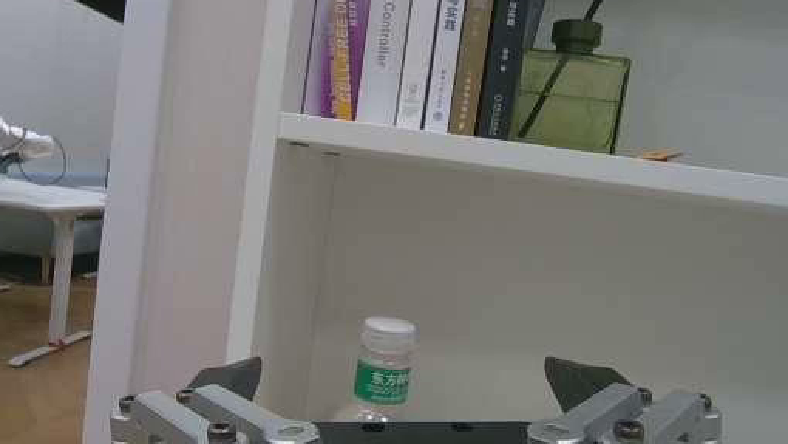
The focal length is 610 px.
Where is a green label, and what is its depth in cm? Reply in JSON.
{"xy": [379, 384], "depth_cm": 44.0}
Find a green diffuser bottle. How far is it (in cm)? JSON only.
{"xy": [572, 88], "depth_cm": 49.9}
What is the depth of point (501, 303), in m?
0.645
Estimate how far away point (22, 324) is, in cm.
321.0
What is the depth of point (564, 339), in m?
0.640
